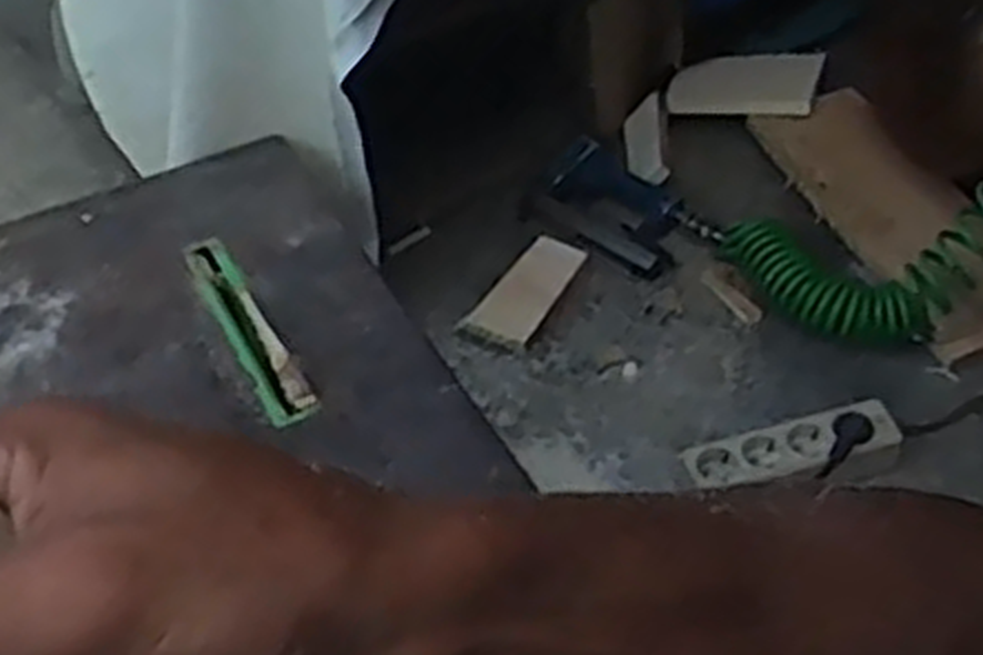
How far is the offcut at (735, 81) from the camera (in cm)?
146.8
